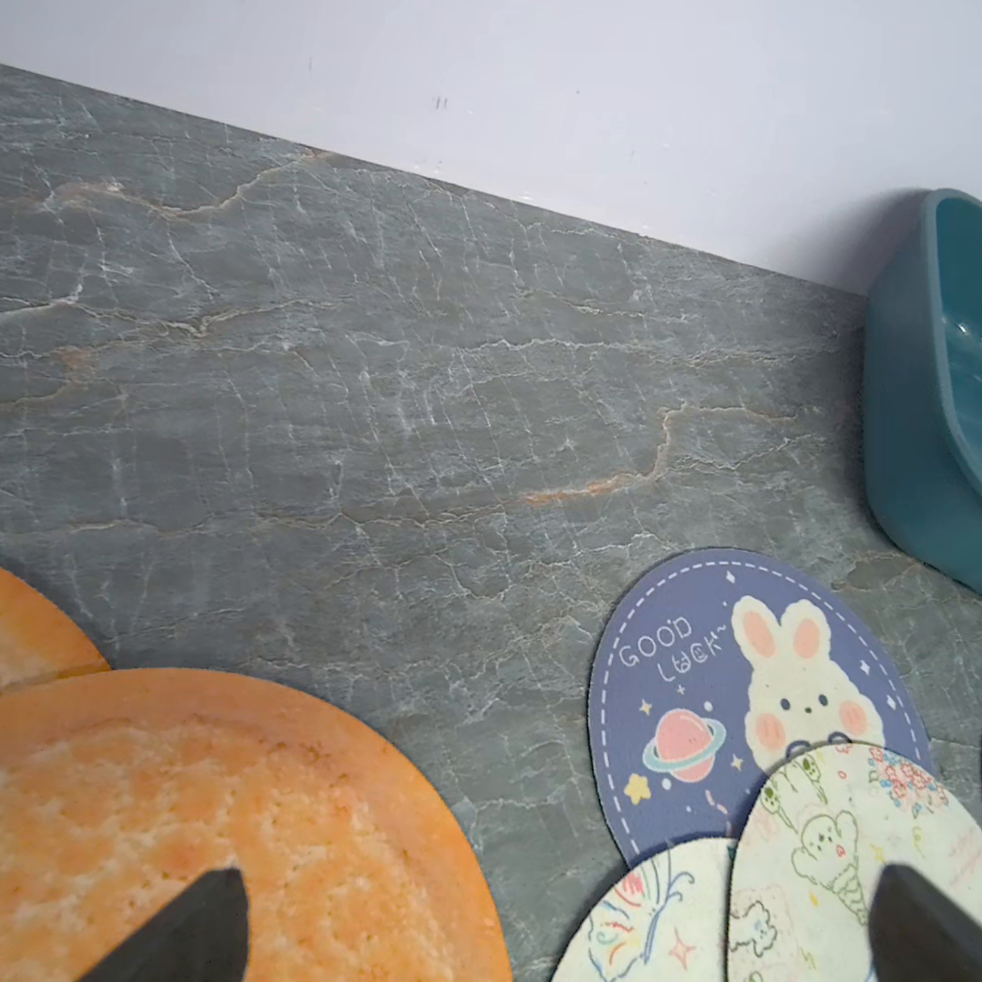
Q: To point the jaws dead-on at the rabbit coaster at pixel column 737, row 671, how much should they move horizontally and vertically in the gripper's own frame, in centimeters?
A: Right by 9.1 centimeters, then down by 8.9 centimeters.
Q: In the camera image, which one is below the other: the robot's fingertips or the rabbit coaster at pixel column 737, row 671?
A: The robot's fingertips.
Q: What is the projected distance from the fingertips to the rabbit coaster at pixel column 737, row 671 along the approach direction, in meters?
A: 0.172 meters.
